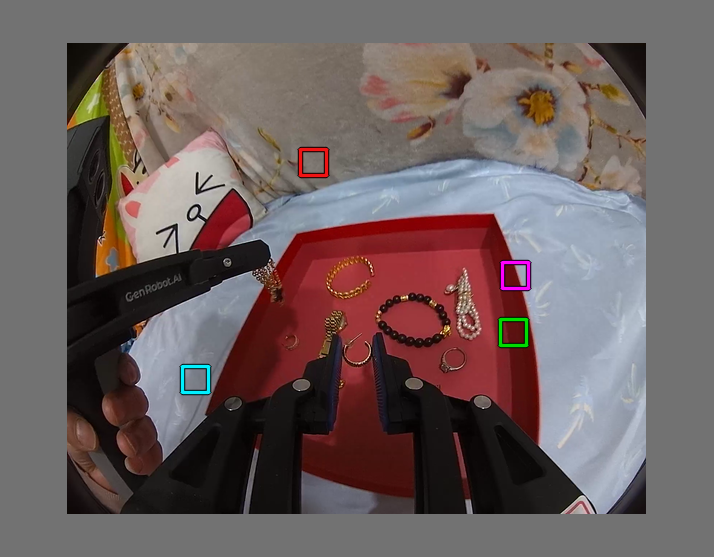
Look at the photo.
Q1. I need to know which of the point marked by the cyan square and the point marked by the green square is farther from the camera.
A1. The point marked by the cyan square.

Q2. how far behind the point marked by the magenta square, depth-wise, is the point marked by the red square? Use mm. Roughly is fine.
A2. 248 millimetres.

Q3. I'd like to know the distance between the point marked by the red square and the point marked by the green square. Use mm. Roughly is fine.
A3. 434 millimetres.

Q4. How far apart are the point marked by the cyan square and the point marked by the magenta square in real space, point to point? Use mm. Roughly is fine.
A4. 382 millimetres.

